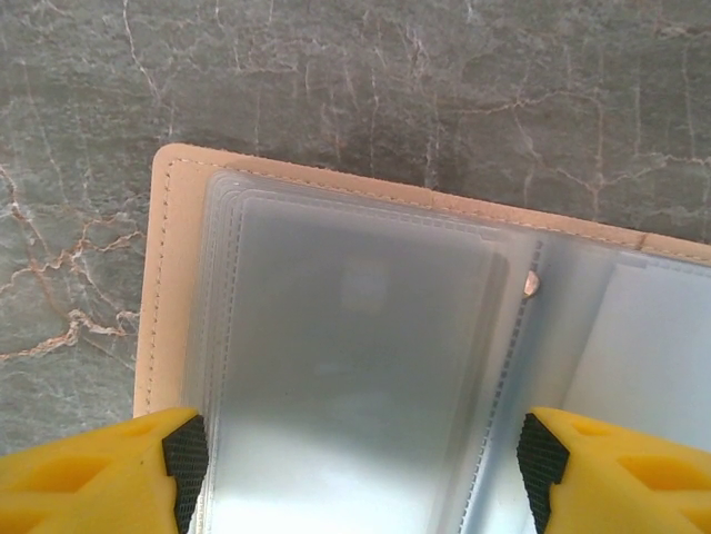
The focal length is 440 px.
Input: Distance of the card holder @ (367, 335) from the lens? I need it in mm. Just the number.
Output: 89
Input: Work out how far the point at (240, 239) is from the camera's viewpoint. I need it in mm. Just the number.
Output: 88
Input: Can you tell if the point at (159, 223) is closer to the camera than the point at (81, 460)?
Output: no
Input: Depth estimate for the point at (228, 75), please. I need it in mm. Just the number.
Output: 91
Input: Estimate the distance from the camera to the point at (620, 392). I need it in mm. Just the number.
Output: 91
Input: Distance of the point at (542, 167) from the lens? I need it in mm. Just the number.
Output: 90
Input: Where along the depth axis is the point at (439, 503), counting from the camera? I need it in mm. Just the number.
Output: 98
